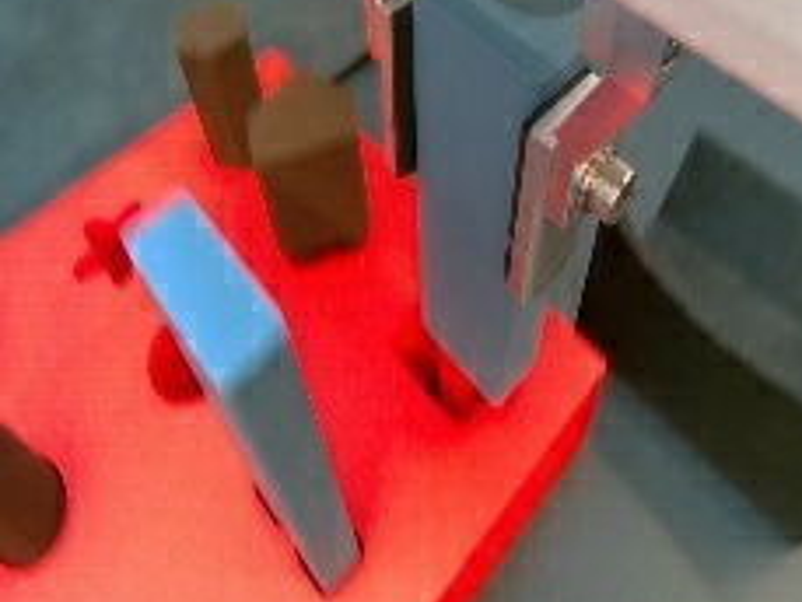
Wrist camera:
Q1. The gripper's maximum opening is 2 inches. Is the brown hexagonal peg located at (211, 47) too wide to go between the fingers?
(a) Yes (b) No
A1. (b) No

Q2. To get the brown hexagonal peg located at (211, 47) to the bright red board located at (166, 544), which way does it have to go in the frame: down or up?
(a) down (b) up
A2. (a) down

Q3. With the gripper camera fixed, should the bright red board located at (166, 544) be shifted right or left to centre it horizontally?
(a) right (b) left
A3. (a) right

Q4. Does the brown hexagonal peg located at (211, 47) need to be pushed right or left to be horizontally centred in the photo?
(a) right (b) left
A4. (a) right

